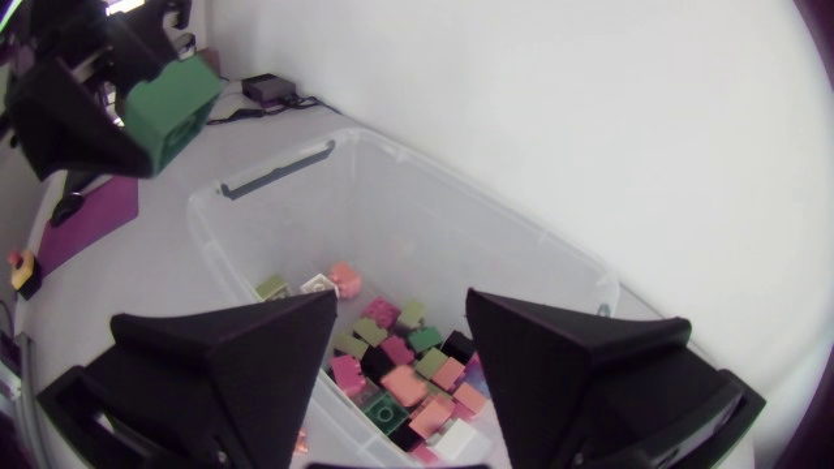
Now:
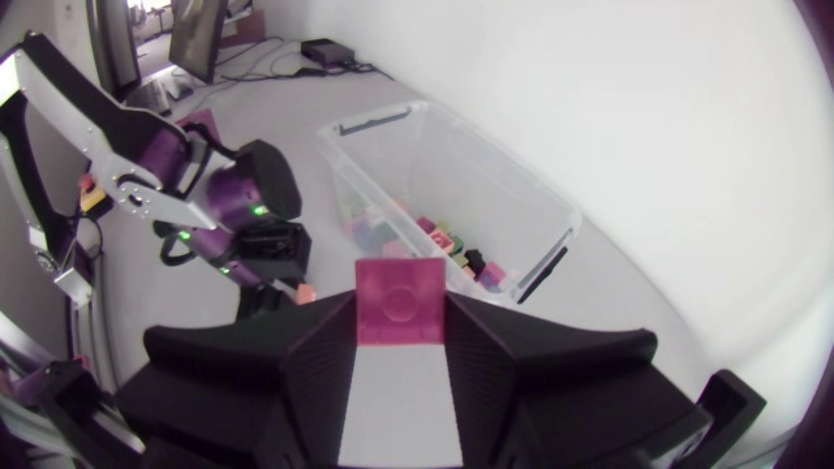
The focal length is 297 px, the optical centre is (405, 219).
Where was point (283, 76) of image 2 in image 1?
[216, 120]
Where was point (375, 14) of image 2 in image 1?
[315, 38]
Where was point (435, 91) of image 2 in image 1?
[386, 120]
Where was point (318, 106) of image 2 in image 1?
[247, 153]
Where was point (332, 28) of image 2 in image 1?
[274, 60]
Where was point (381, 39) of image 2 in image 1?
[322, 66]
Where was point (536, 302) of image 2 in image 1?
hidden
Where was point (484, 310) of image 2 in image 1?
on the gripper
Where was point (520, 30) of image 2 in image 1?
[480, 25]
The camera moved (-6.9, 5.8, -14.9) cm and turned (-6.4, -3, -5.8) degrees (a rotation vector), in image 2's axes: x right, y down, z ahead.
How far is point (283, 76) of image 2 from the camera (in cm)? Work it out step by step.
Match in image 1: (216, 120)
Lens distortion: too large to triangulate
Depth by eye ≈ 83.3 cm
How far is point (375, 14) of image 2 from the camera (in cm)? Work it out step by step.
Match in image 1: (315, 38)
Lens distortion: too large to triangulate
Depth by eye ≈ 82.1 cm
